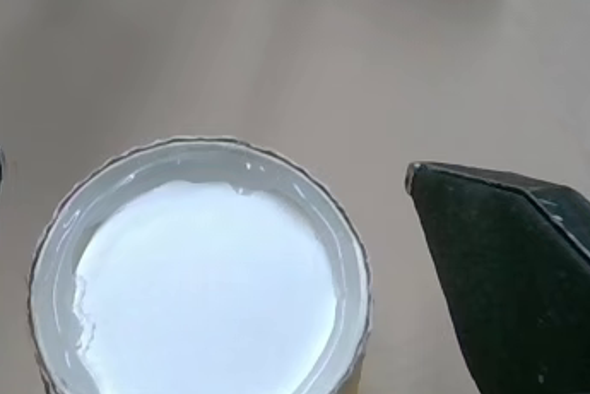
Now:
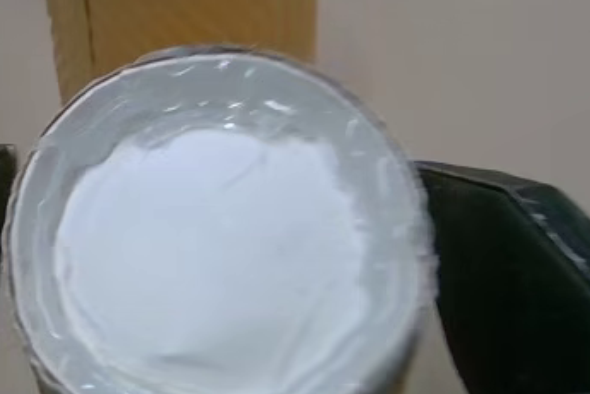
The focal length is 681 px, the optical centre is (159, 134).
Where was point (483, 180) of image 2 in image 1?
on the gripper
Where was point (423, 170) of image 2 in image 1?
on the gripper
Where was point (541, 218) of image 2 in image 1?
on the gripper
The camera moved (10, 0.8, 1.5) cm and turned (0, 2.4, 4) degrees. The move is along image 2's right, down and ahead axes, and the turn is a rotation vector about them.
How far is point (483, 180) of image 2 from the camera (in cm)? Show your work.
Same point in image 1: it moves with the camera, so can't triangulate
Depth ≈ 8.5 cm
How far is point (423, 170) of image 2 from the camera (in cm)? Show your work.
Same point in image 1: it moves with the camera, so can't triangulate
Depth ≈ 9.8 cm
